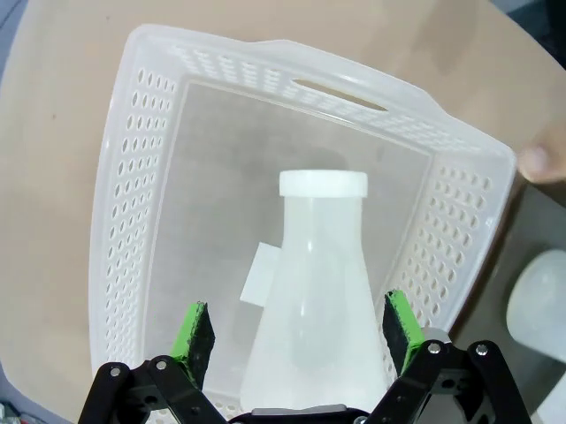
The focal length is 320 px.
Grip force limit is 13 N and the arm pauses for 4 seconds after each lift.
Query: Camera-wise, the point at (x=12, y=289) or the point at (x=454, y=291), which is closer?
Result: the point at (x=454, y=291)
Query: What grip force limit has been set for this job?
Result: 13 N
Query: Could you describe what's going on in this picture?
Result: A black gripper with green on its fingertips reaches over a white plastic basket with perforated sides. Inside the basket are a white cone-shaped vessel with a cap and a small white piece beside it. The basket rests on a light tan surface, and part of someone's hand shows at the right edge.
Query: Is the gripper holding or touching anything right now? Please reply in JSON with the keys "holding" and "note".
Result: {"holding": null, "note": "The jaws are open on either side of a white bottle-like container, with no clear grip on it; whether they touch it can't be told from this view."}
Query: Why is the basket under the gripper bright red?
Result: It isn't red; it's white.
